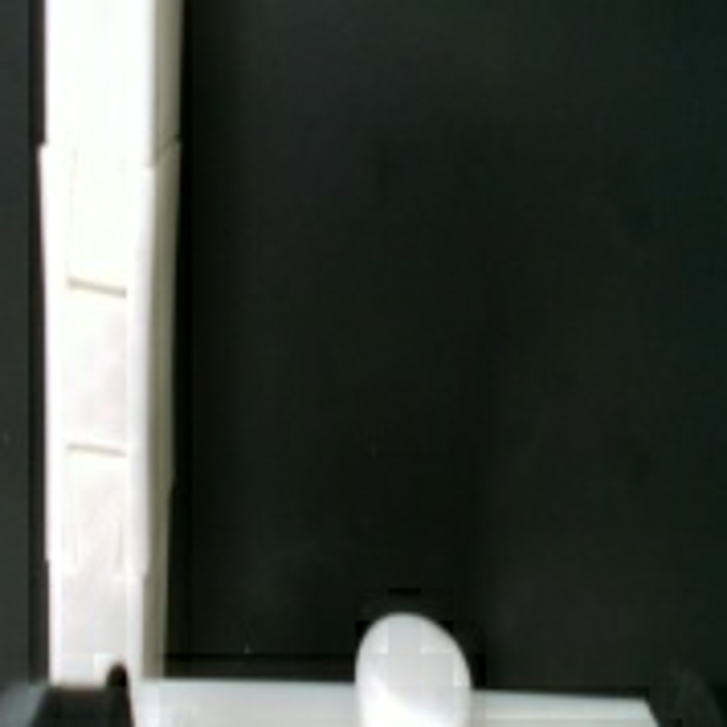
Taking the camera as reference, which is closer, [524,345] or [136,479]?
[136,479]

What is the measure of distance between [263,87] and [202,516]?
66 millimetres

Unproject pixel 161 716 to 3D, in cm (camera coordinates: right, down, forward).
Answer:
(-3.8, 3.7, 12.1)

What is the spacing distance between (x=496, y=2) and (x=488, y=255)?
3.5 centimetres

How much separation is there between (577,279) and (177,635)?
0.12 meters

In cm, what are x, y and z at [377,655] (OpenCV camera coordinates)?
(0.2, 2.7, 10.5)

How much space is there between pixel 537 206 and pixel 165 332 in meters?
0.09

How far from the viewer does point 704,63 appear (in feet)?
0.54

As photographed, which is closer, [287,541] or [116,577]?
[116,577]

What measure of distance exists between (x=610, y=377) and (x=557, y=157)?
0.04 metres

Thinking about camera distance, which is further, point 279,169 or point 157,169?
point 279,169

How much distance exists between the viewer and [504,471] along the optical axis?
0.18 m

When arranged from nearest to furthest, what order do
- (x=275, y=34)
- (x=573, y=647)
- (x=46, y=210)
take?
(x=46, y=210), (x=275, y=34), (x=573, y=647)

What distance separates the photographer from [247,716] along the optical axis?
12.2 cm

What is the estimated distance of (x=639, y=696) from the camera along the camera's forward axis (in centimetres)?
19.5

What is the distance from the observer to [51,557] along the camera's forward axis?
0.460 ft

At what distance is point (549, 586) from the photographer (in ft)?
0.61

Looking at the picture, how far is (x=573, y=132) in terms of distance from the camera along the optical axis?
6.49 inches

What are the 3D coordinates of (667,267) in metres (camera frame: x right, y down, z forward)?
(0.081, -0.014, 0.173)

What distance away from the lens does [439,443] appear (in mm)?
176

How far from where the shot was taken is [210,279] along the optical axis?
0.16 metres

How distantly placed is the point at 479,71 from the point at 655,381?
0.229 feet

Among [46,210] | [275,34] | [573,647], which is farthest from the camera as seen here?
[573,647]
